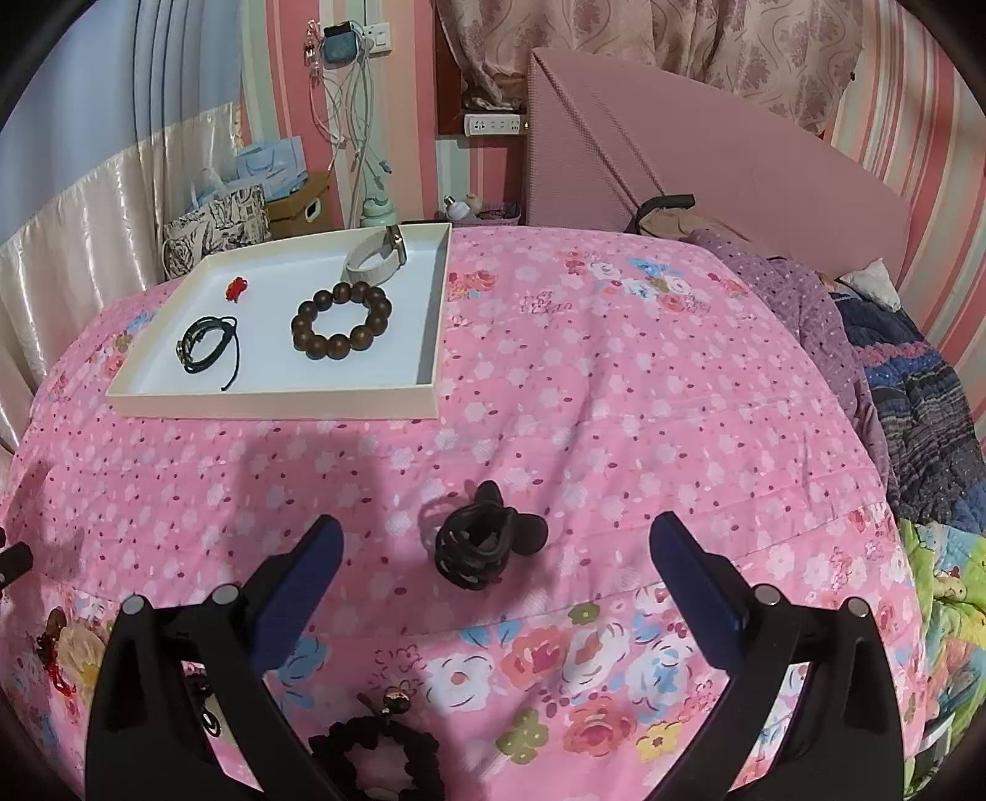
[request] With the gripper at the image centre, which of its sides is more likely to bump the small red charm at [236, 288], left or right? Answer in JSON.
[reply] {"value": "left"}
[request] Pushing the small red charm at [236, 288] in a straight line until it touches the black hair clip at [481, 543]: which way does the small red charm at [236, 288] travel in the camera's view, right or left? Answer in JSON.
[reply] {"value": "right"}
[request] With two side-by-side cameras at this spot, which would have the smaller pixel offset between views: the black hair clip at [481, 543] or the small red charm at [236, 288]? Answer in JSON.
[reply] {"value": "the small red charm"}
